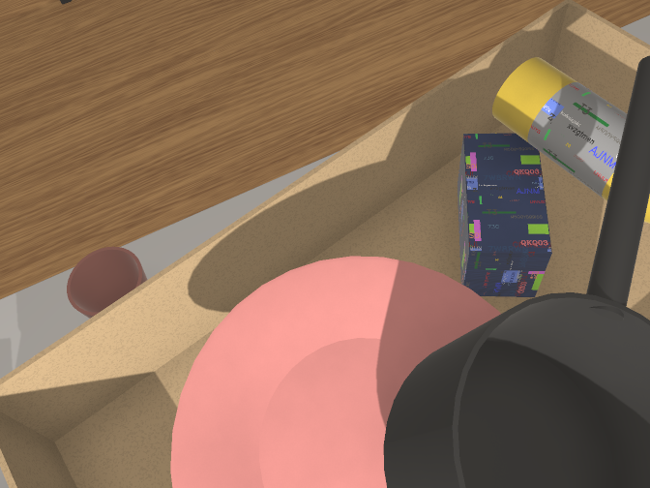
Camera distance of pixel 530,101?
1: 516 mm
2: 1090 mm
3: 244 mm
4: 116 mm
1
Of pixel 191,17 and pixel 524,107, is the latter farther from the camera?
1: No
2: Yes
1
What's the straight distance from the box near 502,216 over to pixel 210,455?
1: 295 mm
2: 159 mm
1
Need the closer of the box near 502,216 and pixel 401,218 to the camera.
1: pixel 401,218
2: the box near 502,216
2
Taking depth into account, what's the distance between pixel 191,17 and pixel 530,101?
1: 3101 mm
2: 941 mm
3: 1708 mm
3
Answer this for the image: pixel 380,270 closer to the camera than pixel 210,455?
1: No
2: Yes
1
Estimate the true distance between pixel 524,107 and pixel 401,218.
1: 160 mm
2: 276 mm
1
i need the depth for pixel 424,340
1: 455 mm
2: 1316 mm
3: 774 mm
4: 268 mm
1
